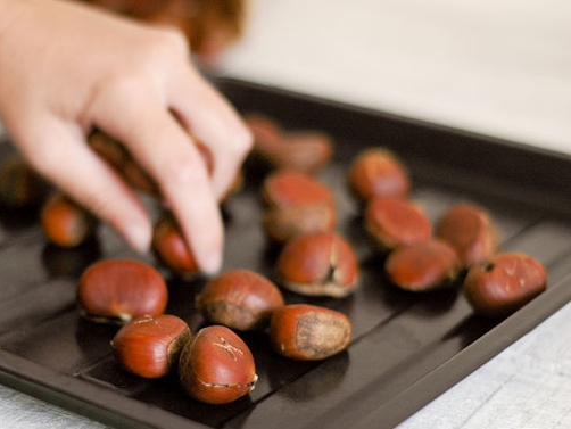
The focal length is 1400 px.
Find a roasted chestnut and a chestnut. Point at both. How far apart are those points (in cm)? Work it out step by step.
Roasted chestnut: pixel (239, 299), depth ≈ 47.3 cm
Chestnut: pixel (121, 291), depth ≈ 47.9 cm
Offset in the image plane ≈ 4.1 cm
Depth offset = 47.9 − 47.3 = 0.6 cm
Total distance = √(offset in the image plane² + depth offset²) = √(4.1² + 0.6²) = 4.1 cm
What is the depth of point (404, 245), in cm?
53.0
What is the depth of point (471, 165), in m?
0.607
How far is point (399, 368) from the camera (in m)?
0.454
